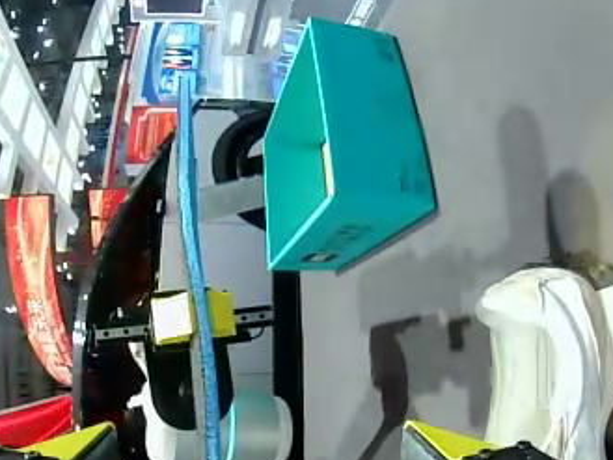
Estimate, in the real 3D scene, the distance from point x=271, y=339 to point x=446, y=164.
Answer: 2.38 metres
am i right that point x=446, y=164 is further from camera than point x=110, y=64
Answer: no
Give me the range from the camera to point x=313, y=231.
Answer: 0.54 metres
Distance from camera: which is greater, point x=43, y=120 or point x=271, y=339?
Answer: point x=43, y=120
